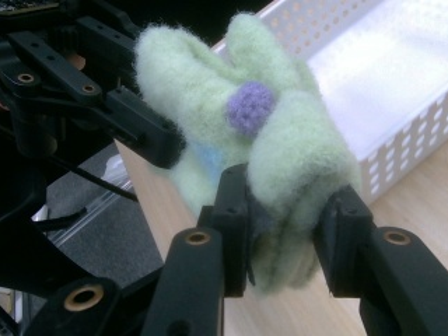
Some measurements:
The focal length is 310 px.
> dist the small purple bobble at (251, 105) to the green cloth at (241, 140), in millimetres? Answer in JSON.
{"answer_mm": 12}
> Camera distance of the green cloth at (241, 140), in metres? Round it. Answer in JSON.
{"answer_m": 0.09}
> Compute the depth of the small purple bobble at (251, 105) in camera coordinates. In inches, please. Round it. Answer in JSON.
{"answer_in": 3}
